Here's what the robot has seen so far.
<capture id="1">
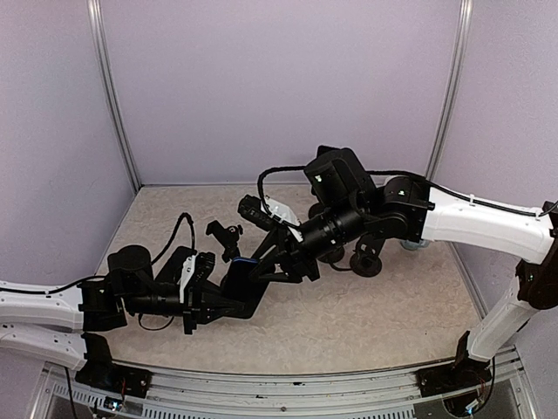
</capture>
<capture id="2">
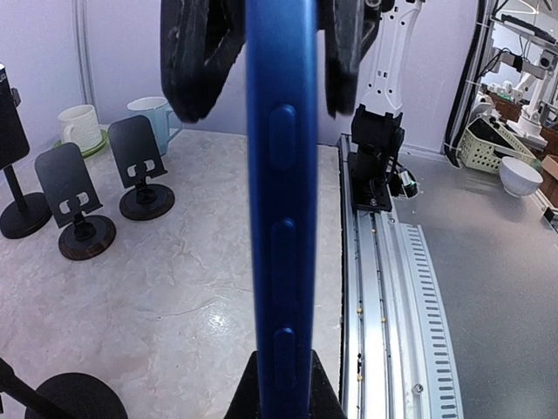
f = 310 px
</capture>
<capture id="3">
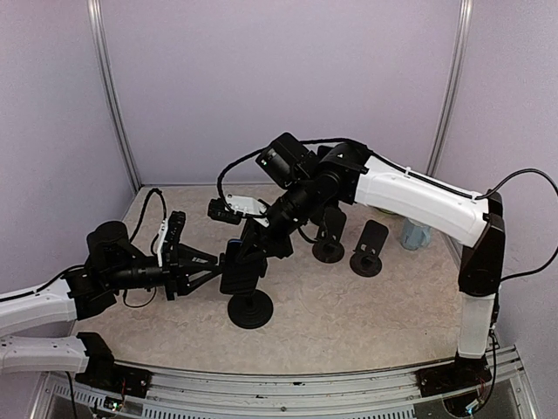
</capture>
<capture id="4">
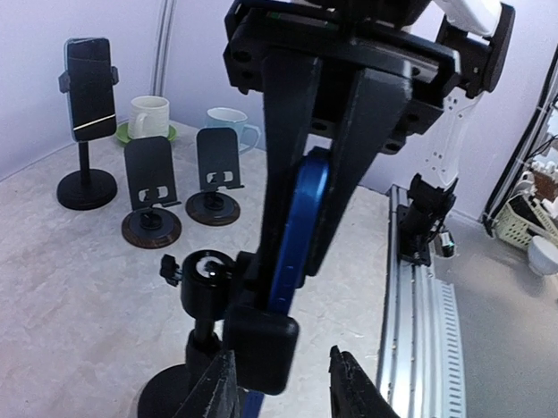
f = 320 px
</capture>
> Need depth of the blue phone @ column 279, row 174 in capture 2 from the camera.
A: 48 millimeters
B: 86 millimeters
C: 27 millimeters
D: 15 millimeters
A
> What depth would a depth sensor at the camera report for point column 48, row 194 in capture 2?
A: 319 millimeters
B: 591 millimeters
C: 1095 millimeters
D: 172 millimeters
A
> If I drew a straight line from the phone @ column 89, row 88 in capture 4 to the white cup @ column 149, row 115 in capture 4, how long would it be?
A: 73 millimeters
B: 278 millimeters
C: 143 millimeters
B
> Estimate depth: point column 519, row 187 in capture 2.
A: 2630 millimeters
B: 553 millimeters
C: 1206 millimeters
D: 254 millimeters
B
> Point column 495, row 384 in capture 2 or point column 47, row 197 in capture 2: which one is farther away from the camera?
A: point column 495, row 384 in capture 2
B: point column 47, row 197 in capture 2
B
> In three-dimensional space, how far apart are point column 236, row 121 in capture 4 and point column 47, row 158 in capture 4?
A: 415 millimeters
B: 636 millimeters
A
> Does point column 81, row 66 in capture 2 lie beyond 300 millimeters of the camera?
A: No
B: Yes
B
